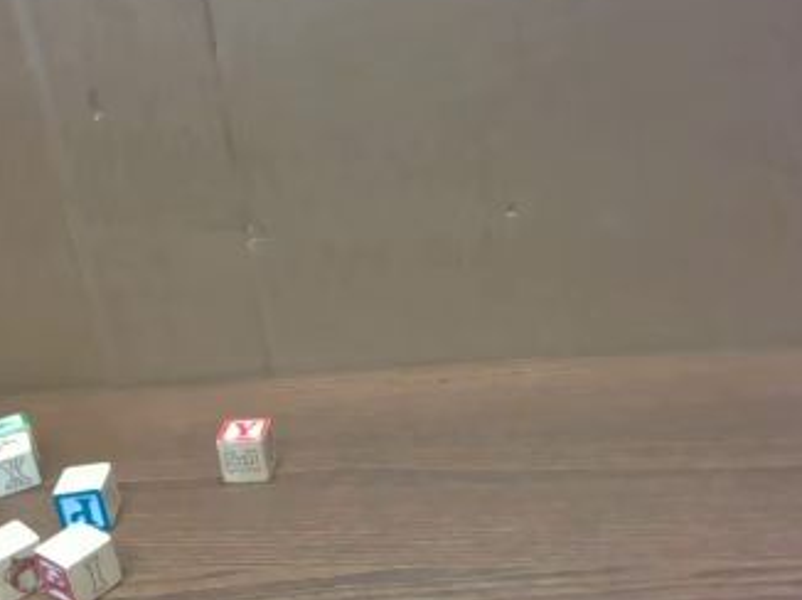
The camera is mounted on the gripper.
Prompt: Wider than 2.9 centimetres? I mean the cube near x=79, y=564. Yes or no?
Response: Yes

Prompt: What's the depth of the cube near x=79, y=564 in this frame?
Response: Looks like 41.2 centimetres.

